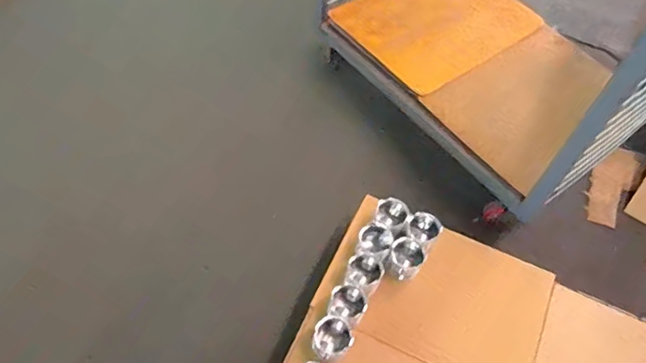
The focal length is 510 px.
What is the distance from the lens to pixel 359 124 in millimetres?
2232

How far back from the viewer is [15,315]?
1981 millimetres

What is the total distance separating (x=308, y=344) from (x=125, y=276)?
3.721 ft

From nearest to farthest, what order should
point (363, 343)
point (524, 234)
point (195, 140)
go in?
point (363, 343)
point (524, 234)
point (195, 140)

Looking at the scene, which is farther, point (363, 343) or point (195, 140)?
point (195, 140)

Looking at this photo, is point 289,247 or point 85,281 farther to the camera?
point 289,247

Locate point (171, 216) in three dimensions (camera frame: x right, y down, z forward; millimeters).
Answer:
(-656, 152, 2195)

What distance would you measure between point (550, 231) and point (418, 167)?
0.57 meters

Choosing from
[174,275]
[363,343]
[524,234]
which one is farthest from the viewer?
[174,275]

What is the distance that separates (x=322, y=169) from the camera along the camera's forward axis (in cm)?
228.9

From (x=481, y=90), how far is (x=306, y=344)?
109.5 centimetres

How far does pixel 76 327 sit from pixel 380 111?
1517 millimetres

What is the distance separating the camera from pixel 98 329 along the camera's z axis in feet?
6.64

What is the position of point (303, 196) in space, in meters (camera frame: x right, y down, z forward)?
(-0.092, 0.071, 2.328)

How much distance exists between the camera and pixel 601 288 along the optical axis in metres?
1.78

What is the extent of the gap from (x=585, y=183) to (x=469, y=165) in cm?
48.9

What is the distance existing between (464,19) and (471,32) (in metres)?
0.07

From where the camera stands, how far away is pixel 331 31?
6.147 ft

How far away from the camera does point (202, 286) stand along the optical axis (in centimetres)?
216.6

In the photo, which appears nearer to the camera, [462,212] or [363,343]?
[363,343]

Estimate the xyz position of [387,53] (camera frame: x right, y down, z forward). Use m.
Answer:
(0.249, -0.498, 1.970)

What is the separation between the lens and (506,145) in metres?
1.65

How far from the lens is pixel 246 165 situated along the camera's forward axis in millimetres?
2394
